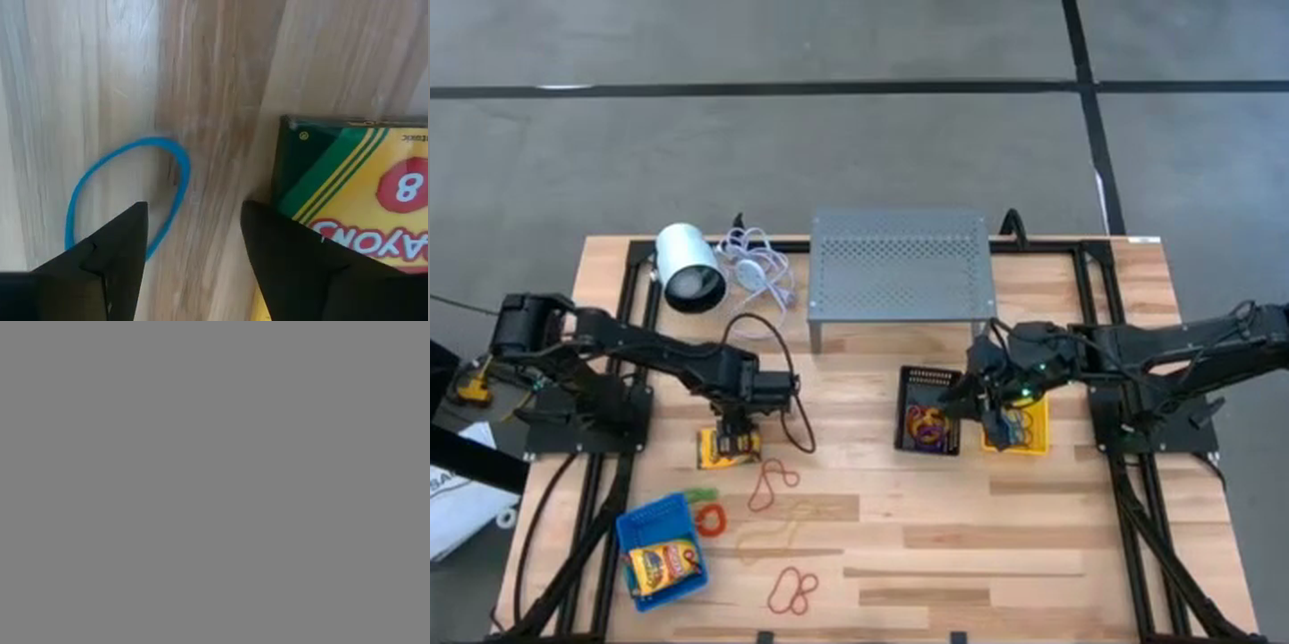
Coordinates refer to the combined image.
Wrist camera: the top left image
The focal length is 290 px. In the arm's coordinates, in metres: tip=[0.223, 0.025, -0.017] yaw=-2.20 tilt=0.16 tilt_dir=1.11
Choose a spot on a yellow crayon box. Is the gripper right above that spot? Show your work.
Yellow crayon box: at (372, 191)
Where the gripper would land: (200, 211)
Error right in the picture ≈ 0.053 m
Error up in the picture ≈ 0.017 m
Picture right, in the arm's axes = (cos(yaw), sin(yaw)) = (cos(-2.20), sin(-2.20)) = (-0.589, -0.808)
Picture up, in the arm's axes = (-sin(yaw), cos(yaw)) = (0.808, -0.589)
Move = error right × picture right + error up × picture up = 0.053 × (-0.589, -0.808) + 0.017 × (0.808, -0.589) = (-0.017, -0.053) m
New position = tip + move = (0.223, 0.025) + (-0.017, -0.053) = (0.206, -0.028) m
Length of the move = √((-0.017)² + (-0.053)²) = 0.056 m
Lined up (within 0.02 m)? 0.056 ≥ 0.02, so no
